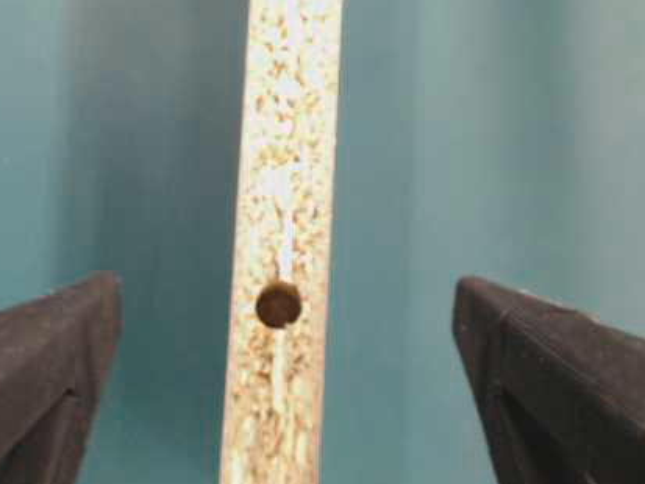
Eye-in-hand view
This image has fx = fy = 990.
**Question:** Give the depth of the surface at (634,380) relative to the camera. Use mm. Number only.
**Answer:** 112

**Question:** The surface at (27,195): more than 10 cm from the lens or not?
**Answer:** Yes.

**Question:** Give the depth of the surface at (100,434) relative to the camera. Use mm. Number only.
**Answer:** 214

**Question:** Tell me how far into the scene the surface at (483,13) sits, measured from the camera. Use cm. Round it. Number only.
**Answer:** 24

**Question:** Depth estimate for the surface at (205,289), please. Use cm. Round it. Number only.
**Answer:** 22

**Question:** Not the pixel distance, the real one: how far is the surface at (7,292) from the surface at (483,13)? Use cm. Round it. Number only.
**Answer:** 13

